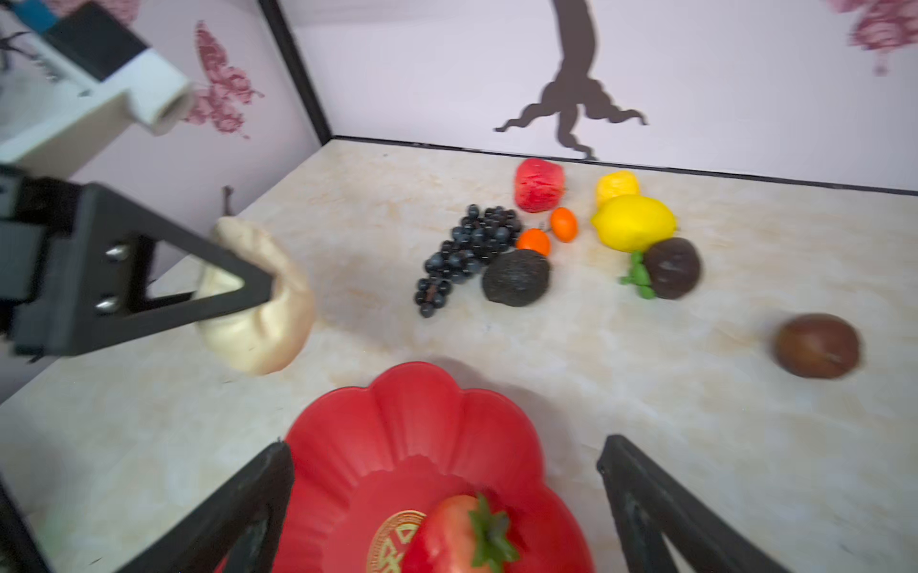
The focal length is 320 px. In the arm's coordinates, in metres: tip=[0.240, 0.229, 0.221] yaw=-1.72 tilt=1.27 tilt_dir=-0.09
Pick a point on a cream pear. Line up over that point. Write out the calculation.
Cream pear: pixel (268, 337)
Spot straight below the gripper: (495, 552)
Gap right in the picture ≈ -0.110 m
Gap up in the picture ≈ 0.075 m
Picture right, in the arm's axes = (cos(yaw), sin(yaw)) = (cos(-1.72), sin(-1.72)) = (-0.149, -0.989)
Picture up, in the arm's axes = (-sin(yaw), cos(yaw)) = (0.989, -0.149)
Move = gap right × picture right + gap up × picture up = -0.110 × (-0.149, -0.989) + 0.075 × (0.989, -0.149) = (0.091, 0.098) m
Target = tip + move = (0.240, 0.229) + (0.091, 0.098) = (0.331, 0.327) m
Distance to move = √(0.091² + 0.098²) = 0.134 m
Lined up to begin with (within 0.02 m)? 0.134 ≥ 0.02, so no
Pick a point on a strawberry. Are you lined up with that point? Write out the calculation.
Strawberry: pixel (452, 535)
Spot straight below the gripper: (495, 552)
Gap right in the picture ≈ -0.027 m
Gap up in the picture ≈ 0.008 m
Picture right, in the arm's axes = (cos(yaw), sin(yaw)) = (cos(-1.72), sin(-1.72)) = (-0.149, -0.989)
Picture up, in the arm's axes = (-sin(yaw), cos(yaw)) = (0.989, -0.149)
Move = gap right × picture right + gap up × picture up = -0.027 × (-0.149, -0.989) + 0.008 × (0.989, -0.149) = (0.012, 0.026) m
Target = tip + move = (0.240, 0.229) + (0.012, 0.026) = (0.252, 0.255) m
Distance to move = √(0.012² + 0.026²) = 0.029 m
Lined up (within 0.02 m)? 0.029 ≥ 0.02, so no
